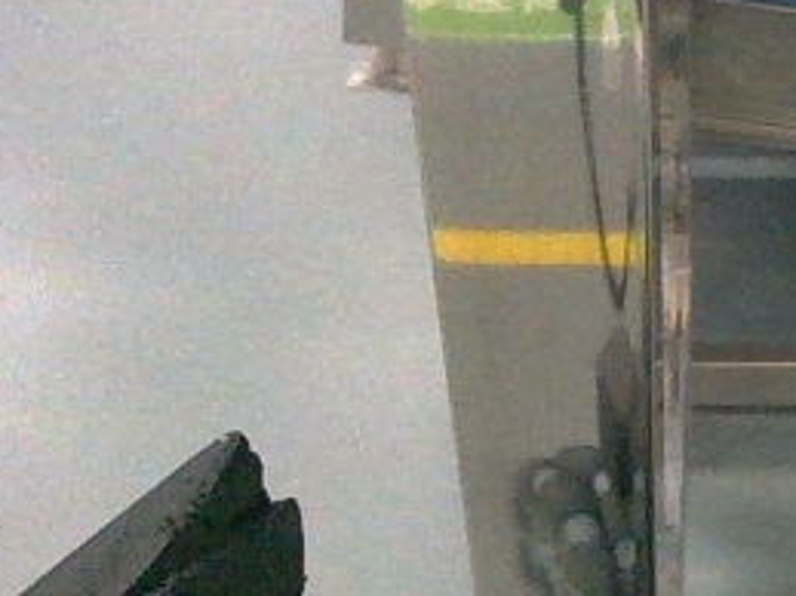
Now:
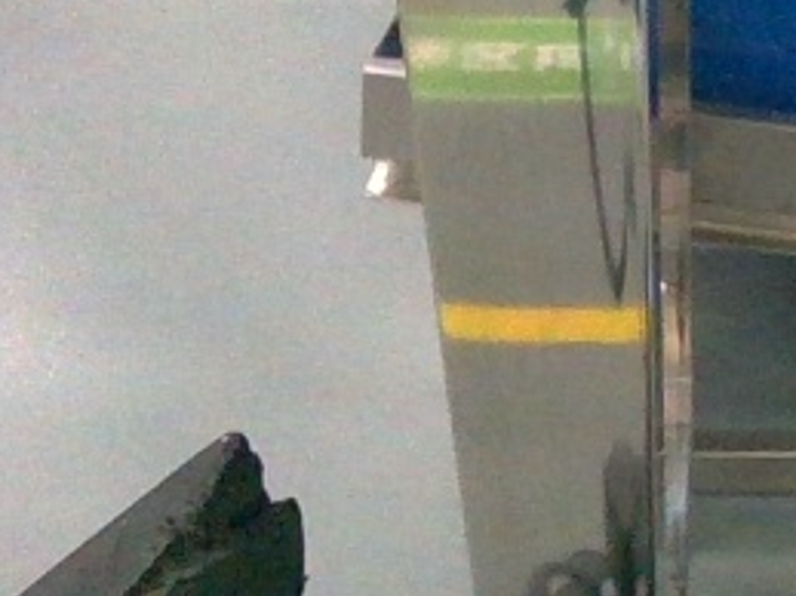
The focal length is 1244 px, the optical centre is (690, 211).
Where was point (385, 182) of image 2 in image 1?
[368, 73]
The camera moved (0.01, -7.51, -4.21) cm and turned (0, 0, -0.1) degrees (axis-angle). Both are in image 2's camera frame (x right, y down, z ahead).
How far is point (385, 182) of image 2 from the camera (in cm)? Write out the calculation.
Match in image 1: (368, 73)
Lens distortion: small
Corrected for the turn = (368, 73) rotated by (0, 0, 0.1) degrees = (368, 72)
Shift in y = 72 - 182 = -110 px
Pixels from centre = 72 - 211 = -139 px
Depth = (focal length * move down - pixels from centre * move ahead) / shift = (1244 * (-7.51) - (-139) * (-4.21)) / (-110) = (-9342.44 - 585.19) / (-110) = -9927.63 / (-110) = 90.3 cm
